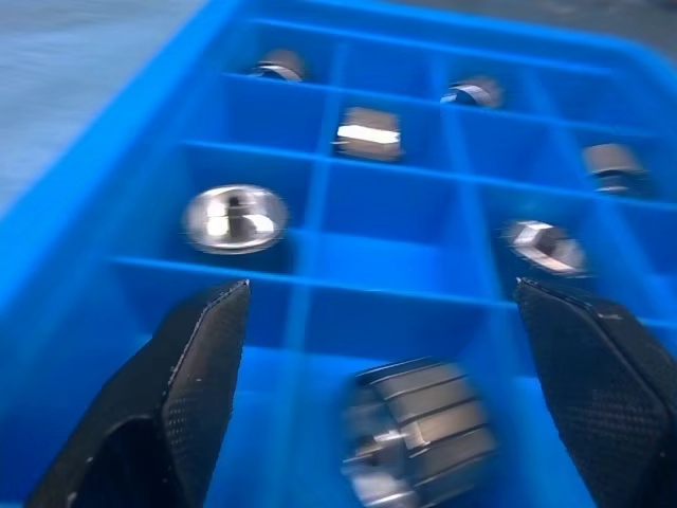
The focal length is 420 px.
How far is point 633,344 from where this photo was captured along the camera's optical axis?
0.216 feet

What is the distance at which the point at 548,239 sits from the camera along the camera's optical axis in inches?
5.27

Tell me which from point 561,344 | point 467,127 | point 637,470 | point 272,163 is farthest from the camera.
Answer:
point 467,127

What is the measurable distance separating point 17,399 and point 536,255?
0.138 meters

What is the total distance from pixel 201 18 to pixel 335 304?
14.3 cm

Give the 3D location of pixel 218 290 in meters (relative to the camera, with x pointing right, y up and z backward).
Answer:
(-0.025, -0.007, -0.087)

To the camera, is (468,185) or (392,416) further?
(468,185)

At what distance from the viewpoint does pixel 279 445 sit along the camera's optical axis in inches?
3.19

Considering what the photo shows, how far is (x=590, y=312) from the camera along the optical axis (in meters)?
0.074

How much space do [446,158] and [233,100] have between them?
0.312 feet

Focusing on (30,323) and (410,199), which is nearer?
(30,323)

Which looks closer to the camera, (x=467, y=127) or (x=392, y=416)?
(x=392, y=416)

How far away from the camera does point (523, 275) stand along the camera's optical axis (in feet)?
0.431

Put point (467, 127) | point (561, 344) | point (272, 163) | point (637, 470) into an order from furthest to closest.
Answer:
point (467, 127) > point (272, 163) > point (561, 344) > point (637, 470)

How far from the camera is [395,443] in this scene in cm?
9.3

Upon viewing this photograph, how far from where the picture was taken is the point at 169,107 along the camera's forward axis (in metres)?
0.138

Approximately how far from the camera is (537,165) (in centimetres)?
18.4

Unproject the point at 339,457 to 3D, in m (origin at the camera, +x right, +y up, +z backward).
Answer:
(0.000, -0.054, -0.110)

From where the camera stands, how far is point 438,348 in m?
0.123

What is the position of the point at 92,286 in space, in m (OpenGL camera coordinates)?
(-0.061, -0.007, -0.102)

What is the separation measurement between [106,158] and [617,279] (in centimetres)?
15.6

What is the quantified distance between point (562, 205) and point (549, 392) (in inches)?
3.45

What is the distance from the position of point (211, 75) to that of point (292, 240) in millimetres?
88
